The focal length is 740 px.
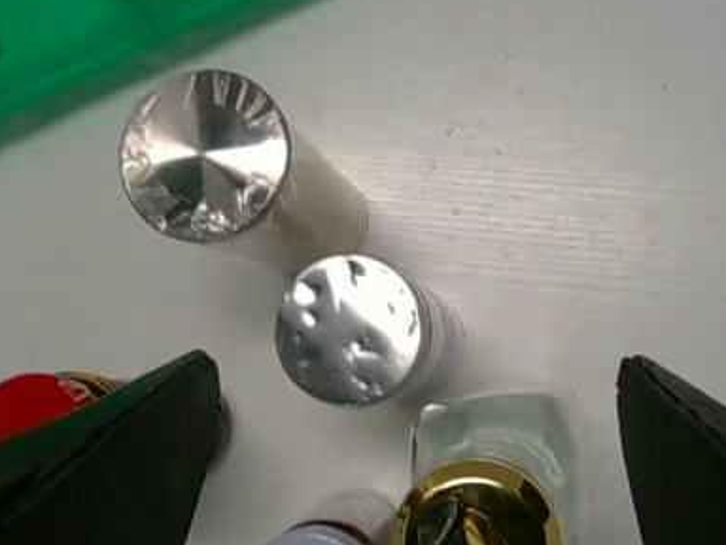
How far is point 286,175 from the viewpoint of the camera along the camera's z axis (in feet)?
0.955

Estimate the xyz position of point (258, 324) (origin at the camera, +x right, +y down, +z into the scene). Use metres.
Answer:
(-0.060, 0.031, 0.444)

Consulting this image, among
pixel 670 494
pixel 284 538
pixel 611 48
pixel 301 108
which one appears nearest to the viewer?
pixel 670 494

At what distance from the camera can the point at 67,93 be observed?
1.601 feet

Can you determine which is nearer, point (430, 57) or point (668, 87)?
point (668, 87)

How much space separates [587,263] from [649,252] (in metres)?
0.035

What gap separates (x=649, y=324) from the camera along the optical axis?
1.292 ft

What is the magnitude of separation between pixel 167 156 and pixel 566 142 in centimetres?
22.7

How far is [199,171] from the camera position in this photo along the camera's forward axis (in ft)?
0.967

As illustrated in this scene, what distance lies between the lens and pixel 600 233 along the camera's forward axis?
405 millimetres

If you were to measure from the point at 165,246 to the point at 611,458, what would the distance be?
28.8 centimetres

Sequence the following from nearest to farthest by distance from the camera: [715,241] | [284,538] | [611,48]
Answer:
[284,538] < [715,241] < [611,48]

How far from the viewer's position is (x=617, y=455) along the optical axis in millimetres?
390

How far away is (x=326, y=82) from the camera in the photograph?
0.452 meters

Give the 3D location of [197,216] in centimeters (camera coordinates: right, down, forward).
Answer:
(-6.3, -2.1, 29.4)

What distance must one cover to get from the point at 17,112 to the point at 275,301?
0.209m

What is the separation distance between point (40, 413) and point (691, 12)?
39.1 cm

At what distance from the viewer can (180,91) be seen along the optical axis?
11.86 inches

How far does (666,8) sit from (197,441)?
387 mm

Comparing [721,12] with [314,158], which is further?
[721,12]

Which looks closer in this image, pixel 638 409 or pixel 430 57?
pixel 638 409

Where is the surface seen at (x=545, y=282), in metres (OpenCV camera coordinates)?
(0.103, 0.006, 0.409)

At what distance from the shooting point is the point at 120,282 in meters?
0.466
